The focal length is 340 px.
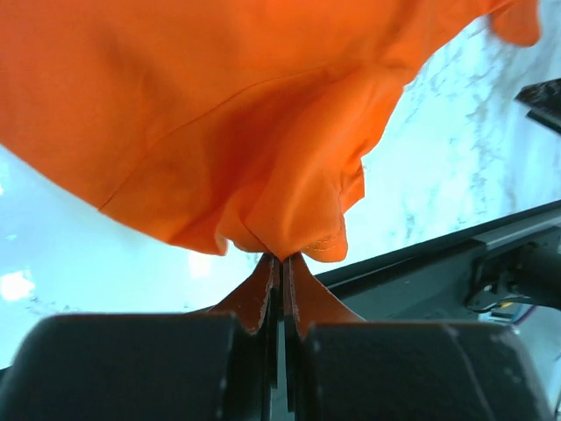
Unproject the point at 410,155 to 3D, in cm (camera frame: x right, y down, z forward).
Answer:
(10.0, -4.5, 27.5)

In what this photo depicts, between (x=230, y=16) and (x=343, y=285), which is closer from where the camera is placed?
(x=230, y=16)

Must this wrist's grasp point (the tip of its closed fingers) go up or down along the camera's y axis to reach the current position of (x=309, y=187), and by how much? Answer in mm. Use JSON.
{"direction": "up", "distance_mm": 30}

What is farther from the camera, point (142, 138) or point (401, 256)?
point (401, 256)

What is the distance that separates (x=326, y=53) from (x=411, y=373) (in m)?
0.208

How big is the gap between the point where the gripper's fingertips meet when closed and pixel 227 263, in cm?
7.5

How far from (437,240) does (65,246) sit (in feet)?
0.998

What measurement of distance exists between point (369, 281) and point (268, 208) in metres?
0.177

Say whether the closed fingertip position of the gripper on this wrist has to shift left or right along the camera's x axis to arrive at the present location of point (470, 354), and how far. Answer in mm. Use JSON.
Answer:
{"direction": "right", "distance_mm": 19}

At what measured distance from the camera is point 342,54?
8.32 inches

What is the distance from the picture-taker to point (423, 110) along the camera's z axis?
0.881 ft

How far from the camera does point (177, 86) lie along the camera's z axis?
0.554ft

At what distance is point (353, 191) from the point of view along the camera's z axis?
0.246m

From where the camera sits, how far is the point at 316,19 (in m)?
0.198

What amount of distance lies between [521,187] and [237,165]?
35.9 cm

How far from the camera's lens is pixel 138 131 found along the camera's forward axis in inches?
6.58

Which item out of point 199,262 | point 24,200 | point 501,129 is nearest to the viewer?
point 24,200

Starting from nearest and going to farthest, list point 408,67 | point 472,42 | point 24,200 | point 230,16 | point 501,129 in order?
point 24,200, point 230,16, point 408,67, point 472,42, point 501,129

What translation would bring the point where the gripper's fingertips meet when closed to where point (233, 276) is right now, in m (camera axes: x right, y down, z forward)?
(-0.031, 0.023, 0.070)

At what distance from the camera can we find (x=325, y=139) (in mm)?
174

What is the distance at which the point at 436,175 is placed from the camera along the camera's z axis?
30.0 cm

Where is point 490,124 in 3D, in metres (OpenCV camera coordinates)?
(0.193, -0.083, 0.321)

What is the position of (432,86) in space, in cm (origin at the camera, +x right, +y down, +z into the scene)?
(11.5, -9.8, 26.6)

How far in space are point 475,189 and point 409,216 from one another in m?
0.096

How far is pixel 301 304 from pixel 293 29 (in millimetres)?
166

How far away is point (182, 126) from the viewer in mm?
177
